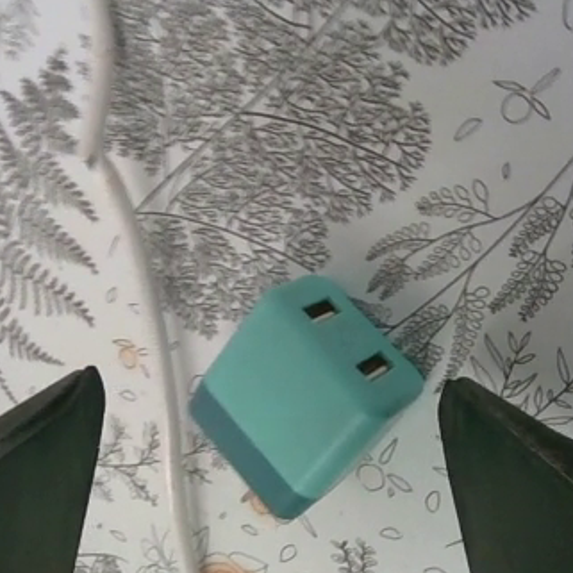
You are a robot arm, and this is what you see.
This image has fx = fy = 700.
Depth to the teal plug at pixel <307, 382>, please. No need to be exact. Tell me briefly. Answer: Close to 155mm.
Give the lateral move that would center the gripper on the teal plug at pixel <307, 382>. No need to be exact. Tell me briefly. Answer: 8mm right, approximately.
